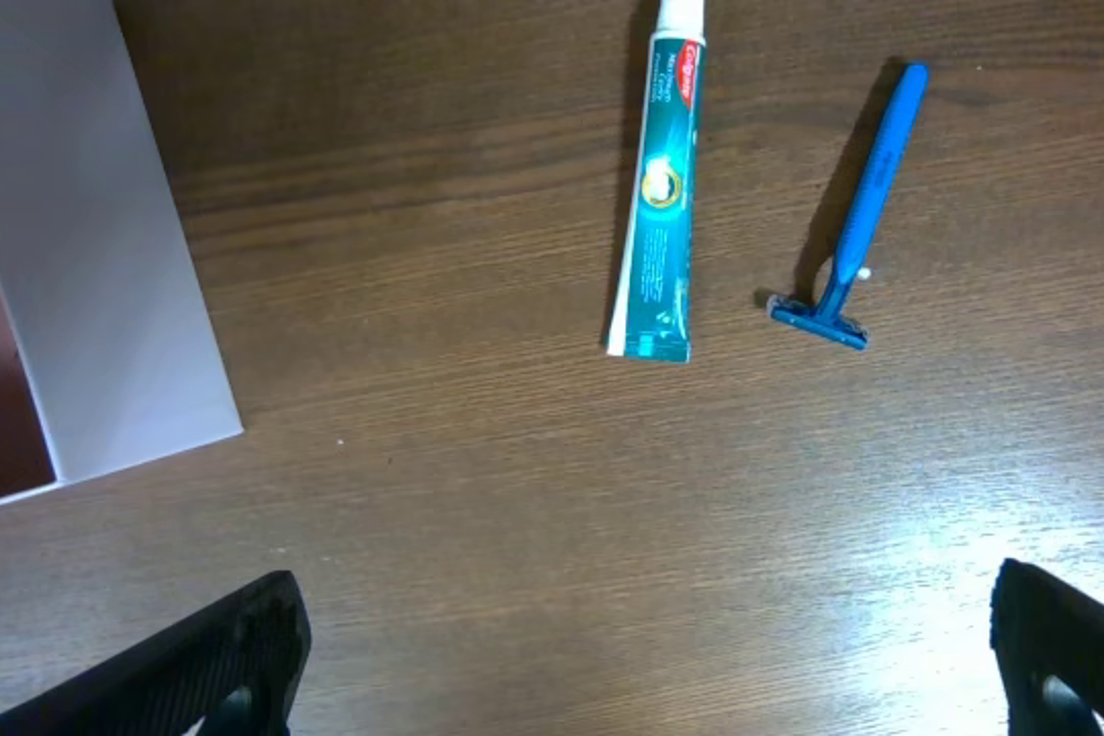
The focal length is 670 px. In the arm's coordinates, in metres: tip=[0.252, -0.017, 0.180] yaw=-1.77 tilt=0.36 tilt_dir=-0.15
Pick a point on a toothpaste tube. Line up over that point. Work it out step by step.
Toothpaste tube: at (651, 315)
Going straight down, the gripper lands at: (635, 418)
Error right in the image ≈ 0.006 m
Error up in the image ≈ 0.044 m
Image right, in the arm's axes = (cos(yaw), sin(yaw)) = (cos(-1.77), sin(-1.77)) = (-0.198, -0.980)
Image up, in the arm's axes = (-sin(yaw), cos(yaw)) = (0.980, -0.198)
Move = error right · image right + error up · image up = 0.006 · (-0.198, -0.980) + 0.044 · (0.980, -0.198) = (0.042, -0.015) m
Goal = tip + move = (0.252, -0.017) + (0.042, -0.015) = (0.294, -0.032) m
Distance to move = √(0.042² + (-0.015)²) = 0.045 m
Lined up before moving (within 0.02 m)? 0.045 ≥ 0.02, so no
